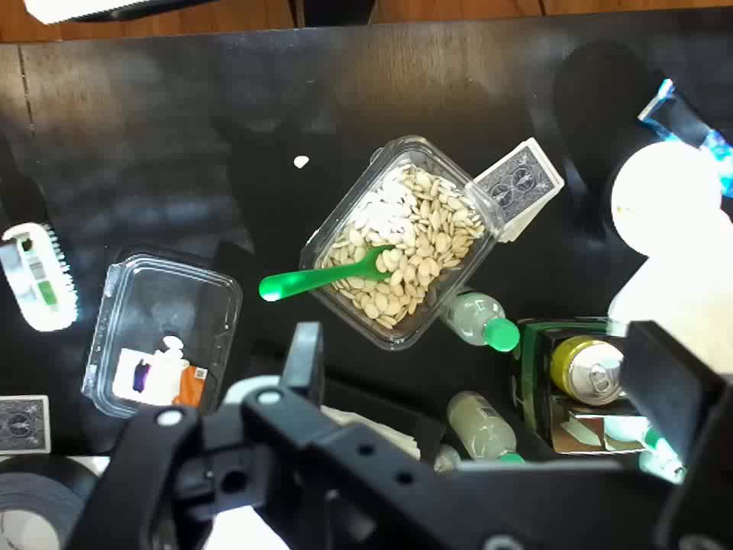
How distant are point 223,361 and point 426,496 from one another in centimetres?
55.3

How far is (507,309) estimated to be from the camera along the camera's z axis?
2.046 ft

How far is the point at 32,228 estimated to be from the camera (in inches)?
22.12

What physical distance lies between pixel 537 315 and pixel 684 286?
0.540ft

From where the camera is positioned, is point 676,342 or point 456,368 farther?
point 456,368

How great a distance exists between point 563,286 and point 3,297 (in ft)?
1.957

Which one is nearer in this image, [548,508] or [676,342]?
[548,508]

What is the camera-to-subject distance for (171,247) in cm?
58.9

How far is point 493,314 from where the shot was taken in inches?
21.61

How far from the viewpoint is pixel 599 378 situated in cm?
50.7

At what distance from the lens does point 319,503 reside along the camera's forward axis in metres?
0.094

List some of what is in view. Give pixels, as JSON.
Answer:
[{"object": "green spoon", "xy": [328, 276]}, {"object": "clear container", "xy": [397, 341]}]

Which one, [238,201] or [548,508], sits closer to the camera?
[548,508]

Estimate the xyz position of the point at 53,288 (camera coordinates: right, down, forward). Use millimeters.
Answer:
(-313, 13, 563)

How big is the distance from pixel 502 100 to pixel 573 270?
202mm

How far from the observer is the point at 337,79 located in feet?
1.914

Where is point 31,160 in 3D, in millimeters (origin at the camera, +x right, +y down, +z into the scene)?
(-338, -115, 570)

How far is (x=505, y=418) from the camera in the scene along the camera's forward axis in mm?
630
